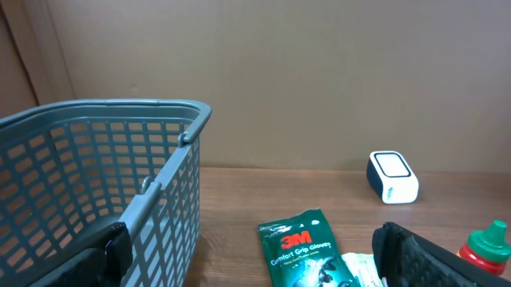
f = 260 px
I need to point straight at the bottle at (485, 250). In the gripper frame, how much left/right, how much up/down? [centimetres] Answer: 28.4 cm to the right / 18.6 cm down
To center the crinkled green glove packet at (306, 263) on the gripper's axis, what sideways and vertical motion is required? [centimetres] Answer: 8.5 cm to the right / 30.1 cm down
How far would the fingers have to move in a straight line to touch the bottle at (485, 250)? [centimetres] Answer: 37.4 cm
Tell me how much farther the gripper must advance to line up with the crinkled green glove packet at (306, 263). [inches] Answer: 9.1 in
